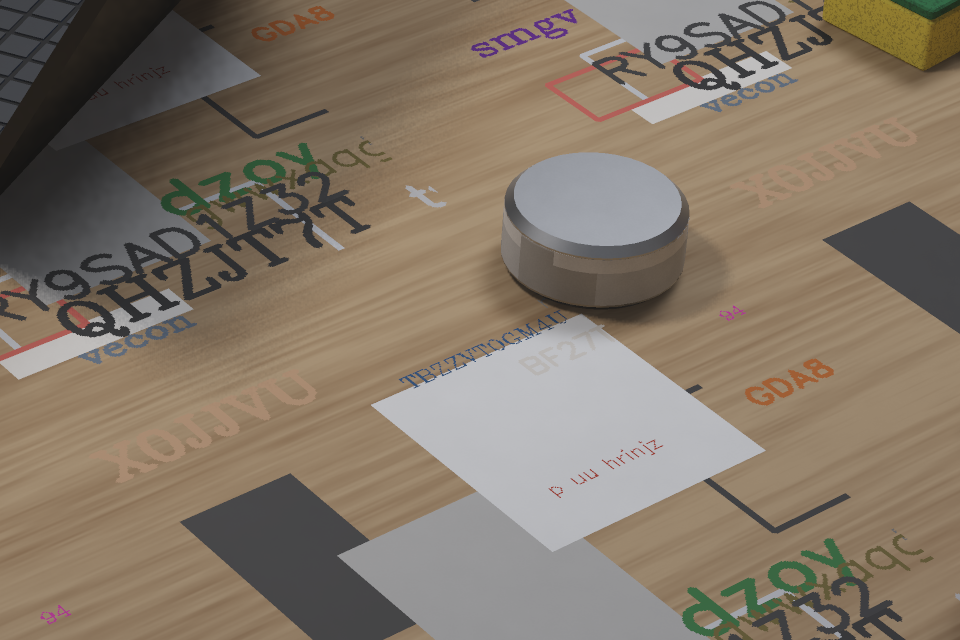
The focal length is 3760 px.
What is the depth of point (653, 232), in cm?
169.8
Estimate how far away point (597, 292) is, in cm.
169.7
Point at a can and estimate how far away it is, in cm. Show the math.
Position in the image: (594, 230)
Opposite edges: (502, 224), (686, 237)
Size in pixels = √((686 − 502)² + (237 − 224)²) = 184 px
Real size ≈ 8.4 cm
Depth = focal length × real size / size in pixels = 3760 × 8.4 / 184 = 171.7 cm
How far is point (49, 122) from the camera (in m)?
1.744
